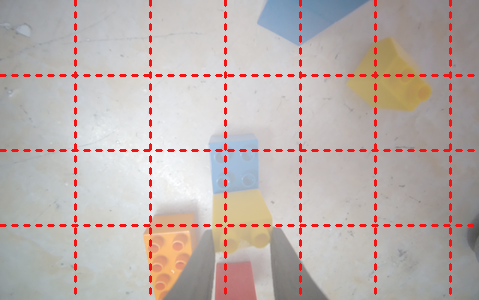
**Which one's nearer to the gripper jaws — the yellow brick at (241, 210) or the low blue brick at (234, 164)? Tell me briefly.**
Should be the yellow brick.

